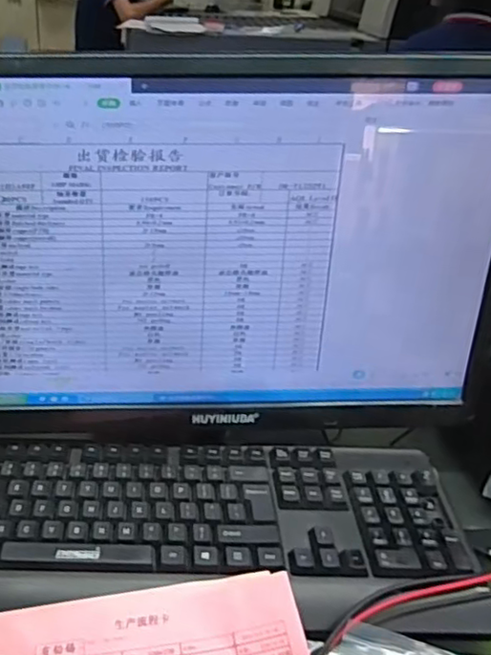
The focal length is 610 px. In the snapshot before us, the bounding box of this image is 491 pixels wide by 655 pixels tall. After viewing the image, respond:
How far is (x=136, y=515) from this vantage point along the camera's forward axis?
1.541ft

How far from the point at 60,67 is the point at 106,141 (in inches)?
2.25

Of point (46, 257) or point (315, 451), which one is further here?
point (315, 451)

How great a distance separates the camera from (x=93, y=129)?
42.1cm

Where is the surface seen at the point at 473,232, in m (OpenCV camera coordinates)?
(0.171, -0.074, 0.505)

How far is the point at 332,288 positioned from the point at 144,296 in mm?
149

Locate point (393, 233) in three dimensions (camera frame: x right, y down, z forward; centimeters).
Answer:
(11.0, -7.3, 49.6)

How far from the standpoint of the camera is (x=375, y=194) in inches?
18.88

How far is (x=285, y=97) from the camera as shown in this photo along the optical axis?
0.437 meters

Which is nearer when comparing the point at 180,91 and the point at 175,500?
the point at 180,91

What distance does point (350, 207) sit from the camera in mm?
477

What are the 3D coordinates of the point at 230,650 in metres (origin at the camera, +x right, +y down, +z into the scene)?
(-0.012, 0.211, 0.405)

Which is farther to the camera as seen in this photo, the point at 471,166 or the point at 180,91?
the point at 471,166

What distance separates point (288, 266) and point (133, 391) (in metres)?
0.163

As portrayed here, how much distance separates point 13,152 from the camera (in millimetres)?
417

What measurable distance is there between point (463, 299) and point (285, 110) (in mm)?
215

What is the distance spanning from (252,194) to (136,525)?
26.6 centimetres

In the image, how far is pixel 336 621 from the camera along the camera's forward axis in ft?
1.439

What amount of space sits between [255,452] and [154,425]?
0.450 feet

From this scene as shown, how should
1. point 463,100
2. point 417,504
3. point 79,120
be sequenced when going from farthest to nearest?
1. point 417,504
2. point 463,100
3. point 79,120

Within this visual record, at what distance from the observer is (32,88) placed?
0.403 m

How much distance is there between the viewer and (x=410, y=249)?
506 millimetres

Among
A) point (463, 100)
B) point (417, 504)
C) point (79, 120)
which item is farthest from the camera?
point (417, 504)
